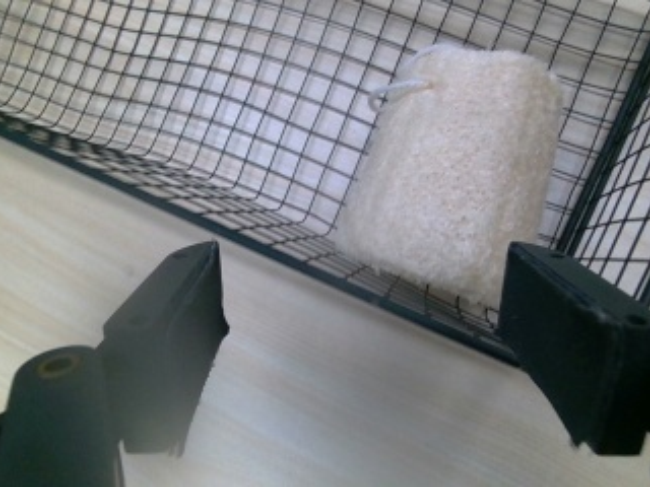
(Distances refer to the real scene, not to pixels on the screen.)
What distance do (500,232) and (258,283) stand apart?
12.1 cm

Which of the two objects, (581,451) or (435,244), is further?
(581,451)

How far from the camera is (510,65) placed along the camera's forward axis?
138 mm

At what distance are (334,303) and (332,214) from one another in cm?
4.2

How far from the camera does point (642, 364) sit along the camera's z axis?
65 mm

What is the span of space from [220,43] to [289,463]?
8.32 inches

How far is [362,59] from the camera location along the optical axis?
20.8 cm

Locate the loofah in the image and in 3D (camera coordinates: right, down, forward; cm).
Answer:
(462, 173), at (4.1, -2.1, 13.4)

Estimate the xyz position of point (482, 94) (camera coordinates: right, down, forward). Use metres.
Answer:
(0.049, -0.047, 0.138)

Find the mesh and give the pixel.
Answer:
(147, 102)

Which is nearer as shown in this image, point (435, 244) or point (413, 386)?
point (435, 244)

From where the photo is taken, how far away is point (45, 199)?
0.249 meters

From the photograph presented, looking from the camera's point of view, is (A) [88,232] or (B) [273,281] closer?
(B) [273,281]

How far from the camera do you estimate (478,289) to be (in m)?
0.131

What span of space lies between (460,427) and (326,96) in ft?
0.531

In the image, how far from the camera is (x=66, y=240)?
244 mm

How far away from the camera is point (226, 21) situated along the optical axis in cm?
22.6

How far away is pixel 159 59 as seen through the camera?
0.234m

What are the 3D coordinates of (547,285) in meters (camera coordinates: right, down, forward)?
(0.040, 0.008, 0.080)
